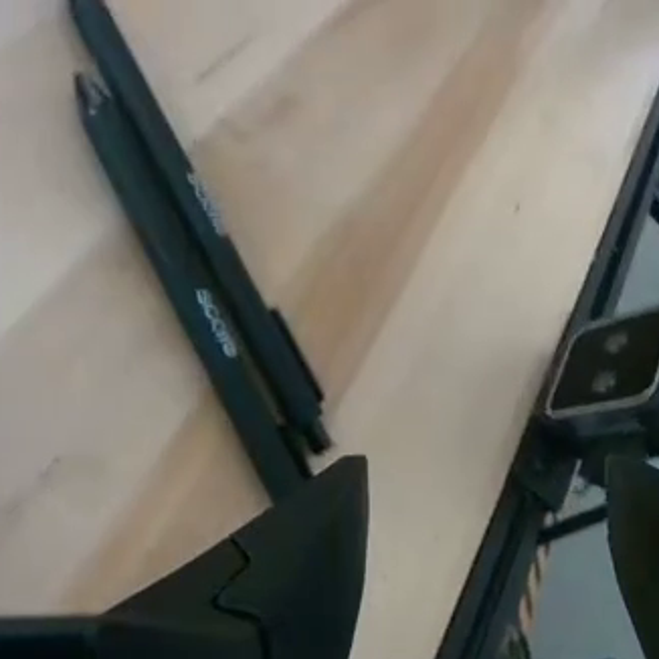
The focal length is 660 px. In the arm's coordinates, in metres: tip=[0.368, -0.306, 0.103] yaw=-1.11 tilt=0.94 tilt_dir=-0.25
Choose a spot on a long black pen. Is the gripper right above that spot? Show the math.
Long black pen: at (168, 249)
Spot straight below the gripper: (257, 518)
Error right in the picture ≈ -0.031 m
Error up in the picture ≈ 0.065 m
Picture right, in the arm's axes = (cos(yaw), sin(yaw)) = (cos(-1.11), sin(-1.11)) = (0.445, -0.896)
Picture up, in the arm's axes = (-sin(yaw), cos(yaw)) = (0.896, 0.445)
Move = error right × picture right + error up × picture up = -0.031 × (0.445, -0.896) + 0.065 × (0.896, 0.445) = (0.044, 0.057) m
Goal = tip + move = (0.368, -0.306) + (0.044, 0.057) = (0.412, -0.249) m
Length of the move = √(0.044² + 0.057²) = 0.072 m
Lined up (within 0.02 m)? 0.072 ≥ 0.02, so no
